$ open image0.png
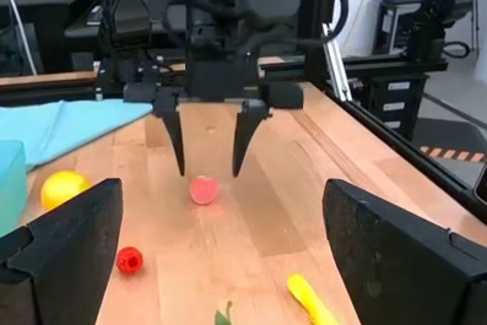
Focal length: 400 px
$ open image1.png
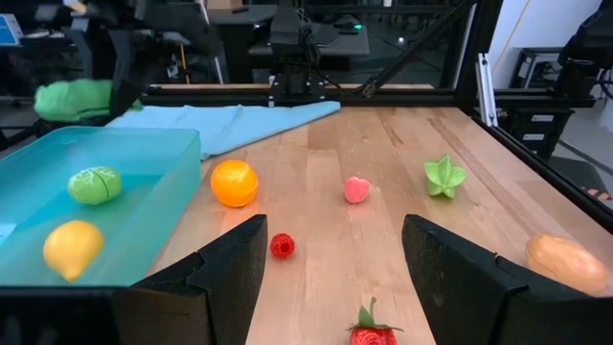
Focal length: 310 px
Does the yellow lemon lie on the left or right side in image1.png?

left

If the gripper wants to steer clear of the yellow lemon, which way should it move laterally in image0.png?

right

